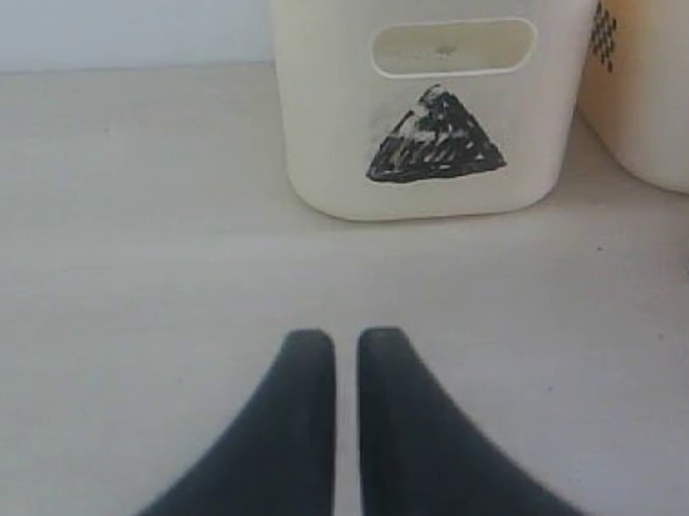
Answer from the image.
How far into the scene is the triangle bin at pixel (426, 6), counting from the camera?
40.1cm.
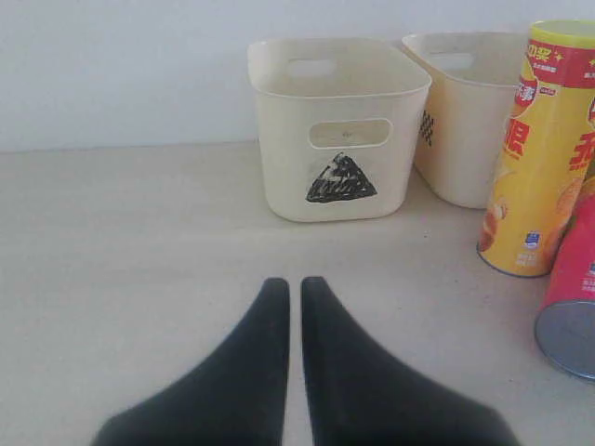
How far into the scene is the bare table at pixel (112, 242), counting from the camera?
45.8cm.
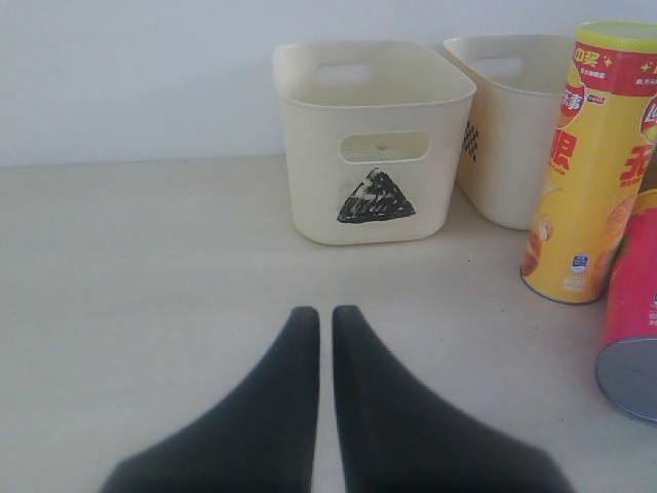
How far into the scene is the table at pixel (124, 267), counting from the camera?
45.8cm.
